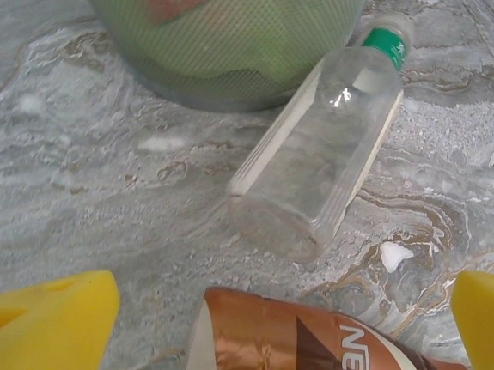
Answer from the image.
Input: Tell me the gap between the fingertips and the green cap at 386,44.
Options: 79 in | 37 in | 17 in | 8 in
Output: 8 in
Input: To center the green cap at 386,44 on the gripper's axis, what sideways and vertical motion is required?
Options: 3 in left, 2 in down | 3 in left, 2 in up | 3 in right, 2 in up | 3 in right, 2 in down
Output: 3 in right, 2 in up
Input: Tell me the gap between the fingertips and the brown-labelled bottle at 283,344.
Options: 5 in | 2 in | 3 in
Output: 2 in
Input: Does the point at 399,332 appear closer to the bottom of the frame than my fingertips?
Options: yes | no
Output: yes
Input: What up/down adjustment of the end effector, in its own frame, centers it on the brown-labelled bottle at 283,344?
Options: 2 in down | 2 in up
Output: 2 in down
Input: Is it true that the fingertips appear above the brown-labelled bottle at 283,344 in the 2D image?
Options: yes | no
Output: yes
